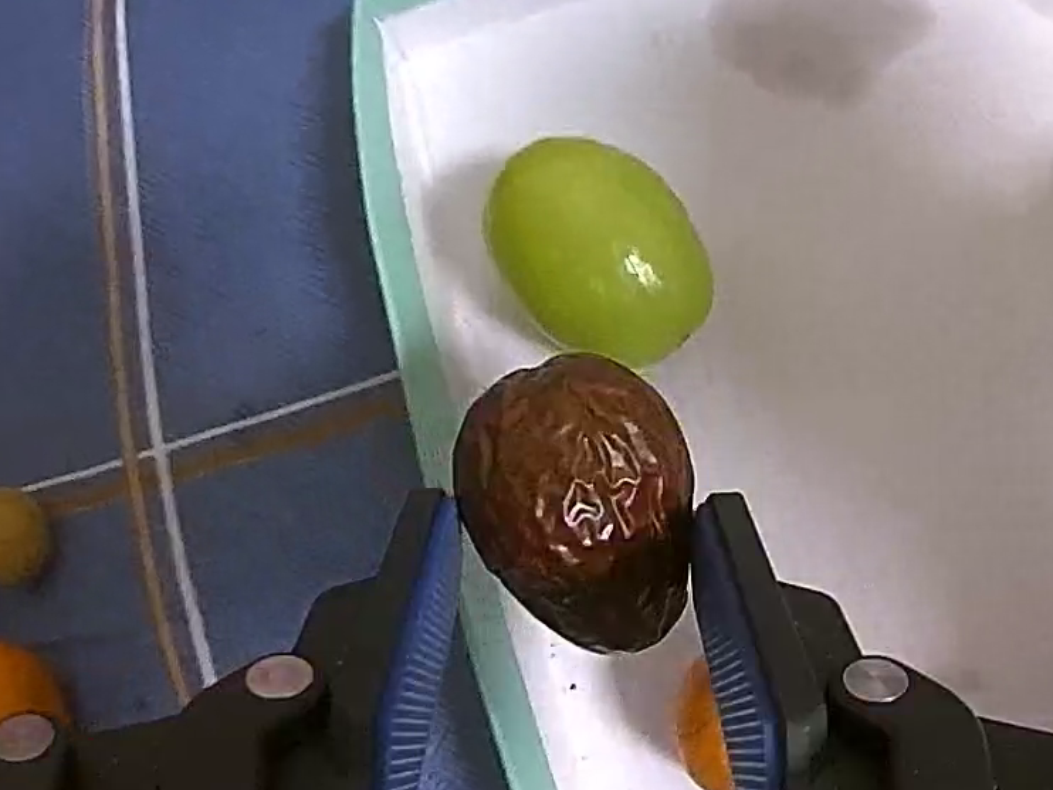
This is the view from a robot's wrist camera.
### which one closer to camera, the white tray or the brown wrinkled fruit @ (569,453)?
The brown wrinkled fruit

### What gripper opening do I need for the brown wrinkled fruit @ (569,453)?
~3.3 cm

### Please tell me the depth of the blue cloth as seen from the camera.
~23.4 cm

